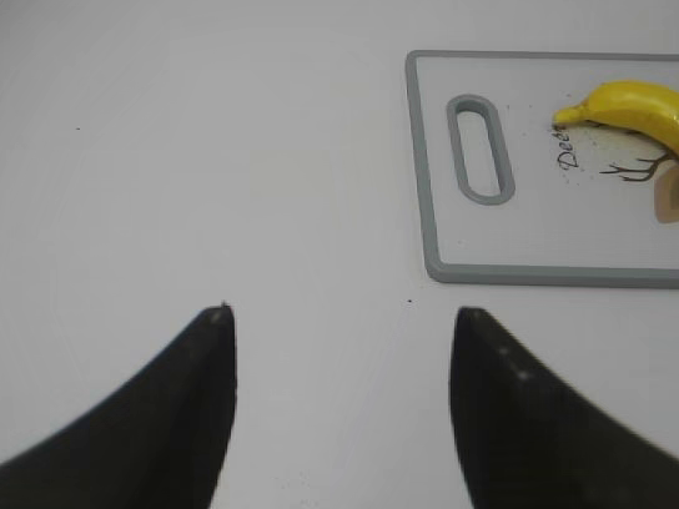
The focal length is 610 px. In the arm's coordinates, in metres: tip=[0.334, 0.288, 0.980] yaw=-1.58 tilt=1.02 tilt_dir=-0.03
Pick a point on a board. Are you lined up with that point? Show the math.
Board: pixel (423, 197)
Where the gripper would land if it went straight down: below the picture
Offset right in the picture ≈ 0.068 m
Offset up in the picture ≈ 0.211 m
Picture right, in the arm's axes = (cos(yaw), sin(yaw)) = (cos(-1.58), sin(-1.58)) = (-0.009, -1.000)
Picture up, in the arm's axes = (-sin(yaw), cos(yaw)) = (1.000, -0.009)
Move = offset right · picture right + offset up · picture up = 0.068 · (-0.009, -1.000) + 0.211 · (1.000, -0.009) = (0.210, -0.070) m
New position = tip + move = (0.334, 0.288) + (0.210, -0.070) = (0.544, 0.218) m
Length of the move = √(0.210² + (-0.070)²) = 0.221 m
Lined up (within 0.02 m)? 0.221 ≥ 0.02, so no
